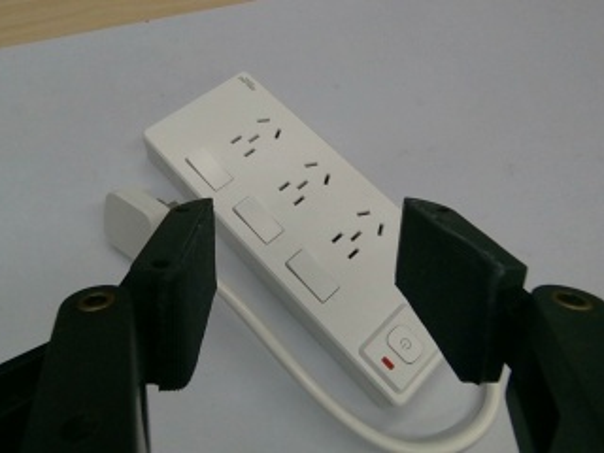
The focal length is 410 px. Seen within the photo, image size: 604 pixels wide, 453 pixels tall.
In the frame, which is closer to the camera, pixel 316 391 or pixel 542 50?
pixel 316 391

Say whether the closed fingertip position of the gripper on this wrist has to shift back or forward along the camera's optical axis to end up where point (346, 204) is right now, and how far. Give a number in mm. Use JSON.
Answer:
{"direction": "forward", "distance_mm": 133}

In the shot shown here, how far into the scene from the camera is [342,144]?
0.293m

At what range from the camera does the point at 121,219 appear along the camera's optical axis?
22.0 cm

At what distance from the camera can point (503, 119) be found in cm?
32.2

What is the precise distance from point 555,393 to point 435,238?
0.040 metres

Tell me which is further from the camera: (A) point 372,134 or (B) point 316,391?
(A) point 372,134

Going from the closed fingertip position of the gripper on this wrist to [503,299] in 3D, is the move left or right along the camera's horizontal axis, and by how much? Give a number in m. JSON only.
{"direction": "right", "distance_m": 0.034}

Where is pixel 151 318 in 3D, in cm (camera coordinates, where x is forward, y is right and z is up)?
(7.4, -2.8, -1.7)

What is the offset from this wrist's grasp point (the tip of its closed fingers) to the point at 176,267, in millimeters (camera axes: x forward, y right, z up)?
(-36, -27, -6)

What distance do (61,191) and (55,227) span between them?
0.99 inches

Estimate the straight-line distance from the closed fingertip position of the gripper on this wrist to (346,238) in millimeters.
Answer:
125

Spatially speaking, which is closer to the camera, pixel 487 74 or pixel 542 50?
pixel 487 74

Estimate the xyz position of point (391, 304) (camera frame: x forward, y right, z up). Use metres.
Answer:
(0.221, 0.047, -0.042)

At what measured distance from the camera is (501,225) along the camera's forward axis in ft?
0.919

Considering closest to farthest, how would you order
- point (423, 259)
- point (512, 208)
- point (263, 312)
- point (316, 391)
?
point (423, 259) < point (316, 391) < point (263, 312) < point (512, 208)

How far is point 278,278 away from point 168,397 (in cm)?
8.4

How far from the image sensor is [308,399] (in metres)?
0.219

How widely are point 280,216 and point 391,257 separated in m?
0.067

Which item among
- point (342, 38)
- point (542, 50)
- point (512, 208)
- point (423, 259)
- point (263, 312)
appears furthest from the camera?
point (542, 50)

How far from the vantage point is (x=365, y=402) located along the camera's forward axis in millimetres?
221

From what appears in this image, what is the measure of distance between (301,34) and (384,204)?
17.7 centimetres

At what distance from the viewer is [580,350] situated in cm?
6.3

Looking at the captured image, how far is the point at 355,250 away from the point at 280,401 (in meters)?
0.091

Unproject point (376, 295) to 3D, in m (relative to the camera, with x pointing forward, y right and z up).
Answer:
(0.223, 0.040, -0.037)

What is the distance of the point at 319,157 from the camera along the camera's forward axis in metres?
0.258

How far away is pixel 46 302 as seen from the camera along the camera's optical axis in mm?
221
